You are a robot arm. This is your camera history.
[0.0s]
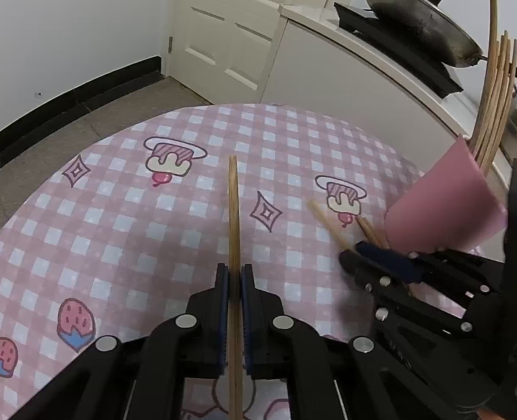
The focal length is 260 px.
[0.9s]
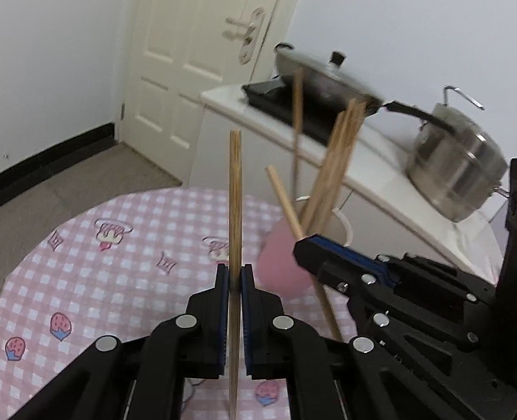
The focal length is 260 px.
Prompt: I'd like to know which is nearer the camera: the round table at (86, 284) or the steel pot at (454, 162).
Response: round table

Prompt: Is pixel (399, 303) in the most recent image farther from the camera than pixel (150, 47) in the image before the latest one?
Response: No

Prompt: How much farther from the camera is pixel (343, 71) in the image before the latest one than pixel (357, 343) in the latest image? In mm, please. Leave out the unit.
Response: 321

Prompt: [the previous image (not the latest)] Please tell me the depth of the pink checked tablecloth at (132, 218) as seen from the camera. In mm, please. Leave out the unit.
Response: 160

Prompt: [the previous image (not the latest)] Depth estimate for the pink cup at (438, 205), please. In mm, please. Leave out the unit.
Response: 161

